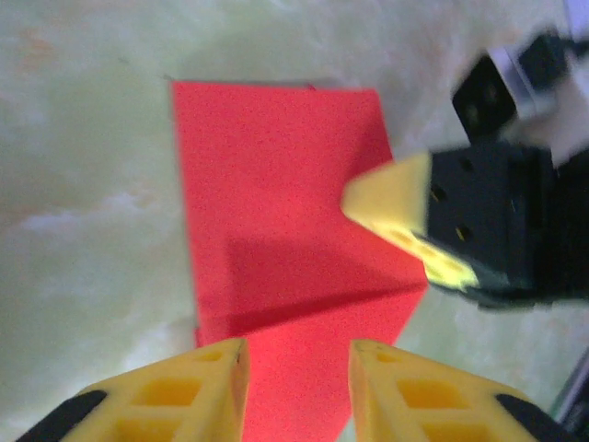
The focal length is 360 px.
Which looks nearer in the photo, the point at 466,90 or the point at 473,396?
the point at 473,396

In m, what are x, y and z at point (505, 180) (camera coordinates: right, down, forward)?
(0.084, -0.016, 0.143)

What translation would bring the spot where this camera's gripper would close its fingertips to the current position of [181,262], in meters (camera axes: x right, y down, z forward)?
(-0.045, -0.013, 0.046)

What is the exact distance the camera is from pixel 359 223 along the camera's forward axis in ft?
0.551

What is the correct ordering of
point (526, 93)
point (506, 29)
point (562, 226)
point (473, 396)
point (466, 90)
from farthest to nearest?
point (506, 29), point (466, 90), point (526, 93), point (562, 226), point (473, 396)

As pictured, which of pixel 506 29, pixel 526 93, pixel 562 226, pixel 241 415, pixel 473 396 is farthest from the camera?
pixel 506 29

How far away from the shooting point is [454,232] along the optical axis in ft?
0.447

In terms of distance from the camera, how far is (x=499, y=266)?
0.133 m

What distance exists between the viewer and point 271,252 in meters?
0.154

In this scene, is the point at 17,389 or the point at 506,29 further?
the point at 506,29

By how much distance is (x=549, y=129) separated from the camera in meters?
0.185

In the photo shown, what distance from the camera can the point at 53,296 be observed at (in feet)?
0.382

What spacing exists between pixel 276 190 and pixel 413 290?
0.275 ft

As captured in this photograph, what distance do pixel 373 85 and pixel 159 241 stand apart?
0.156 meters

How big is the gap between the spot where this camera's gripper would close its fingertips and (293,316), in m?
0.059

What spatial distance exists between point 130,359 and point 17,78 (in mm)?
101

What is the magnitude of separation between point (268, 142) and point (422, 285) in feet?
0.337

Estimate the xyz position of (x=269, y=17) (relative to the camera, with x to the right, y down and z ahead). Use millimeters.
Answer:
(-13, -101, 178)

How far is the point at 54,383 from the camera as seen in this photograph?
11.4 centimetres

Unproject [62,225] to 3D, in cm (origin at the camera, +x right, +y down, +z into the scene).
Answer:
(-7.8, 0.1, 12.0)

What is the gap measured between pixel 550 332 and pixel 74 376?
370mm

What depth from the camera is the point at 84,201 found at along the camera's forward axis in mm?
124

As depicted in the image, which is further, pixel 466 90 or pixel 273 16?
pixel 466 90

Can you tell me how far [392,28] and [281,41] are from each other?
9.6cm

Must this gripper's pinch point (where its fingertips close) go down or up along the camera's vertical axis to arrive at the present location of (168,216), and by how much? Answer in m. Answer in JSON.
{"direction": "up", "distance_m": 0.031}

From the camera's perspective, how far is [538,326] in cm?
31.0

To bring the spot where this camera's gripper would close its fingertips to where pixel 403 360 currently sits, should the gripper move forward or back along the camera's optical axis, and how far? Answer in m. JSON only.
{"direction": "back", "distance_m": 0.019}
